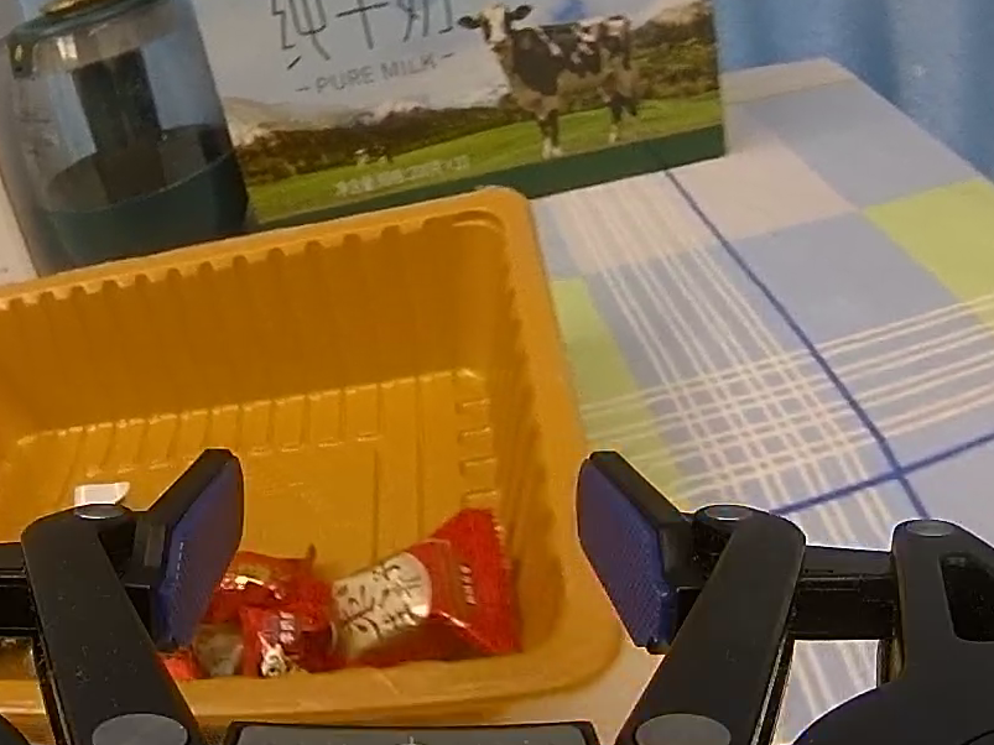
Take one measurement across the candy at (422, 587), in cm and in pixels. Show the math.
True size ≈ 5.2 cm
Opposite edges: (332, 596), (506, 579)
Size in pixels = √((506 − 332)² + (596 − 579)²) = 175 px
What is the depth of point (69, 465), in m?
0.376
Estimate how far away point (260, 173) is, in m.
0.510
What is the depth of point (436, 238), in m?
0.360
